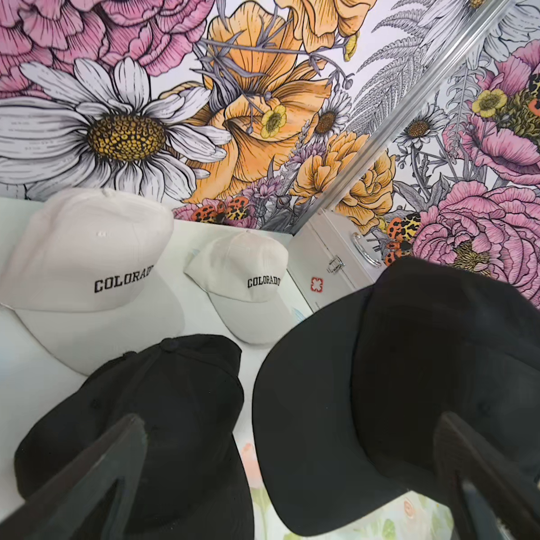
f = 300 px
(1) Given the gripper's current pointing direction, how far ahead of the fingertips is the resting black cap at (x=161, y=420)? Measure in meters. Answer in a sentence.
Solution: The approach-axis offset between the TCP and the resting black cap at (x=161, y=420) is 0.105 meters.
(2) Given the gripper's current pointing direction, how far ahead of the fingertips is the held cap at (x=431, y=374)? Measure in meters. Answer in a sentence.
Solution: The approach-axis offset between the TCP and the held cap at (x=431, y=374) is 0.074 meters.
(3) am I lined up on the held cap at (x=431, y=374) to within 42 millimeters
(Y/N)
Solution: N.
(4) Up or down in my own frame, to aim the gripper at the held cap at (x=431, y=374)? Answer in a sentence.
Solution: In the gripper's own frame, pointing straight at the held cap at (x=431, y=374) requires the gripper to move down.
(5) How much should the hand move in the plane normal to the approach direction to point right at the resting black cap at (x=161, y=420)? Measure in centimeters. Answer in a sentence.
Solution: Aligning the claw with the resting black cap at (x=161, y=420) in gripper coordinates takes 10.9 centimeters left and 13.4 centimeters down.
